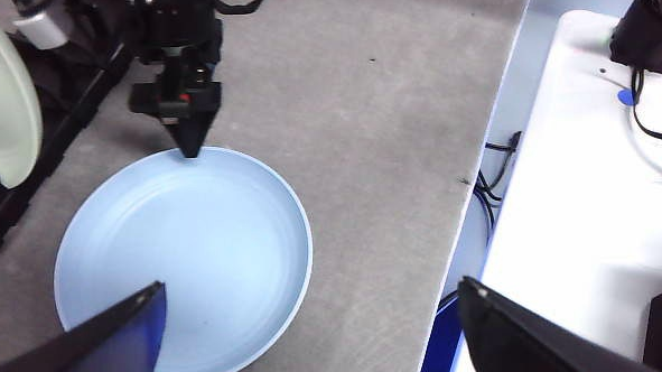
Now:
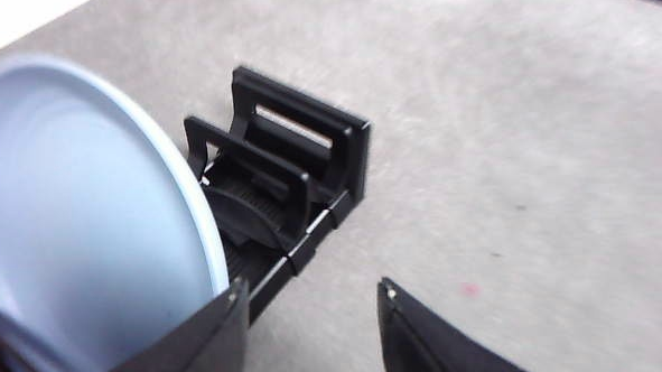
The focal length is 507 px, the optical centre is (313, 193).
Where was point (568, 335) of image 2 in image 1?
[338, 7]
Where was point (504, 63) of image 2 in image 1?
out of view
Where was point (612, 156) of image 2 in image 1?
out of view
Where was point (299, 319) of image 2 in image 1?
hidden
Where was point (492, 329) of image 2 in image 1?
[294, 12]
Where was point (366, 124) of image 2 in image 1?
out of view
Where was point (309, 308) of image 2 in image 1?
hidden
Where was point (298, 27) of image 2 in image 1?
out of view
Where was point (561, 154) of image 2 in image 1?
out of view
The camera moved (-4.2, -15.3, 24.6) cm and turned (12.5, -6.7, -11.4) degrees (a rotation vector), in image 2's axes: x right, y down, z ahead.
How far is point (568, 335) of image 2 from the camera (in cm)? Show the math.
Match in image 1: (338, 7)
Lens distortion: small
Without the rotation = (338, 7) rotated by (-12.5, 6.7, 11.4) degrees = (419, 136)
Parallax in y = 136 - 335 = -199 px
Pixels from centre = 136 - 193 = -57 px
Depth = (focal length × move down - pixels from centre × move ahead) / parallax = (507 × (-15.3) - (-57) × 24.6) / (-199) = (-7757.1 - (-1402.2)) / (-199) = -6354.9 / (-199) = 31.9 cm
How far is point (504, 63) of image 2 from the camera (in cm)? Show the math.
Match in image 1: out of view, so can't triangulate
Depth ≈ 50.9 cm
